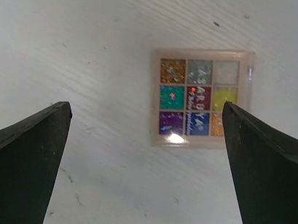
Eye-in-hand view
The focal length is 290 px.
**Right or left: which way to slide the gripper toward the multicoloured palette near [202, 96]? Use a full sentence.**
Relative to the gripper, the multicoloured palette near [202, 96] is on the right.

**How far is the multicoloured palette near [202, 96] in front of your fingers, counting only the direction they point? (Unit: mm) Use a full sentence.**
In the gripper's forward direction, the gap from the tips to the multicoloured palette near [202, 96] measures 40 mm.

